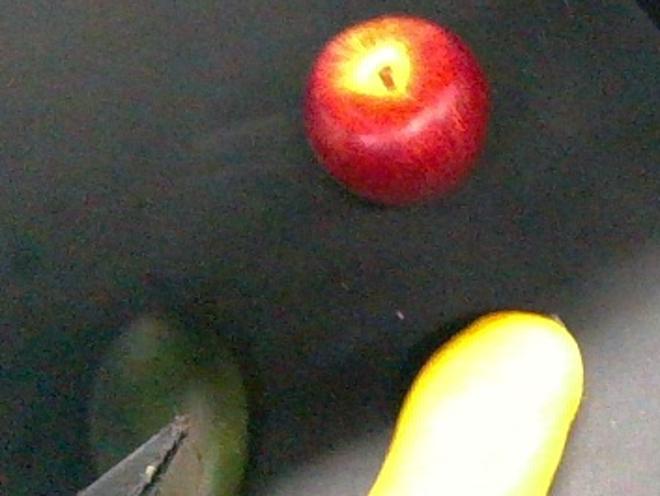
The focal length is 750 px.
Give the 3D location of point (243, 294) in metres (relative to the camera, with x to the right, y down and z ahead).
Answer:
(-0.038, 0.021, 0.345)

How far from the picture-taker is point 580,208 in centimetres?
33.2

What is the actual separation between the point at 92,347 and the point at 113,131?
11.6 centimetres

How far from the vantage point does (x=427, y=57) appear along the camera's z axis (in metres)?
0.31

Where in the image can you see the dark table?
(19, 92)

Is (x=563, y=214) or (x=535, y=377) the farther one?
(x=563, y=214)

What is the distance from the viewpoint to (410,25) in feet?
1.05

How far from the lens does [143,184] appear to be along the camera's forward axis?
15.04 inches

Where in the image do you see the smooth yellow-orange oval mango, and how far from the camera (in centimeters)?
(473, 455), 25.5 centimeters

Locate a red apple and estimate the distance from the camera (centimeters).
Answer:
[393, 107], 30.5 centimeters

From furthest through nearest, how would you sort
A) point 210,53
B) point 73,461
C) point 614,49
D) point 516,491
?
1. point 210,53
2. point 614,49
3. point 73,461
4. point 516,491

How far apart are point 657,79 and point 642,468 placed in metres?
0.19

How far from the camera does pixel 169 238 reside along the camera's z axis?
366 millimetres

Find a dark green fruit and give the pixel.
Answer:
(174, 412)

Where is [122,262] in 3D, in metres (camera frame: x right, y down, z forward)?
(-0.096, 0.007, 0.364)

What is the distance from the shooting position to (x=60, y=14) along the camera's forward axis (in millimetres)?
443

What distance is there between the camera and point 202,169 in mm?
379

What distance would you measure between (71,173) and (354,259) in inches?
6.09

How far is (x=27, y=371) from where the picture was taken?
34.9 centimetres

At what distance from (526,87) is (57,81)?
0.25 meters

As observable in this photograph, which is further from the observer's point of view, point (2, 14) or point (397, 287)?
point (2, 14)
